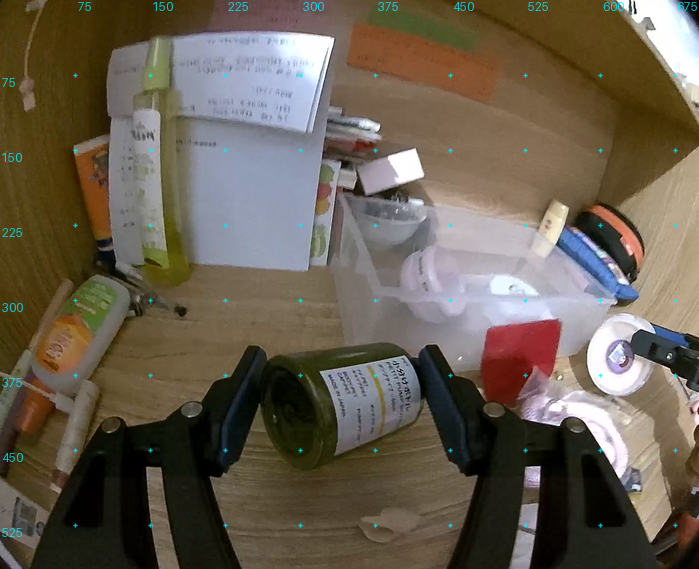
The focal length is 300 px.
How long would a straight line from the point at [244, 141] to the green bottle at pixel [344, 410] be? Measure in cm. 22.6
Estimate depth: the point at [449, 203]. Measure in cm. 41.6
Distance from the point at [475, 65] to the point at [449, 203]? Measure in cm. 21.4
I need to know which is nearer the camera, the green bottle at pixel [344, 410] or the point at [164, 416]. green bottle at pixel [344, 410]
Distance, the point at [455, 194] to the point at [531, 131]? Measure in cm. 17.3
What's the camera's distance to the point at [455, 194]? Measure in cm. 40.8
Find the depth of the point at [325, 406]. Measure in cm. 8.2
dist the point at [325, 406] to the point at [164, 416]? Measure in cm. 13.4
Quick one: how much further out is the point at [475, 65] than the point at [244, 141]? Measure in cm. 7.5
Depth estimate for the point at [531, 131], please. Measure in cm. 35.4
